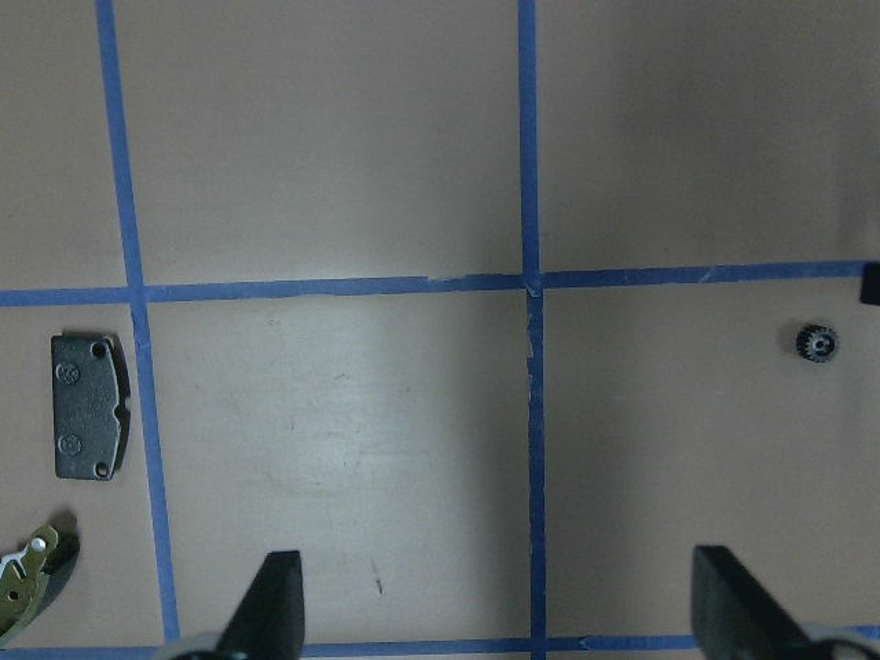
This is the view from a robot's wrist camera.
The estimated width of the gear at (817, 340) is 2.5 centimetres.
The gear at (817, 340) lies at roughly 38.2 centimetres from the camera.
